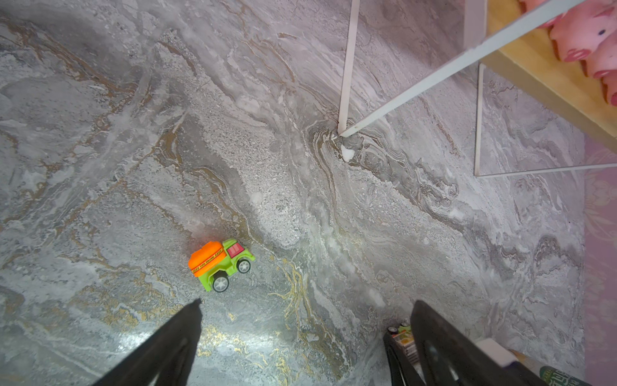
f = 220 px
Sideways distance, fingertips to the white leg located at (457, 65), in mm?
Right 98 millimetres
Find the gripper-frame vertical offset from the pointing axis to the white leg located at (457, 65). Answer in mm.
Up 92 millimetres
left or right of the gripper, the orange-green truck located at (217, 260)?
Left
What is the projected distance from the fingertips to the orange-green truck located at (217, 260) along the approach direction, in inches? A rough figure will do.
3 inches
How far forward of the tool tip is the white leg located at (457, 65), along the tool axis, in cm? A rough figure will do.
10 centimetres
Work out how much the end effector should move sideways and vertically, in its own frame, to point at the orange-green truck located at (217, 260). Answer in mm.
Left 76 millimetres, down 47 millimetres
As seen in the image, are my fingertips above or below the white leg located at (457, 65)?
Below
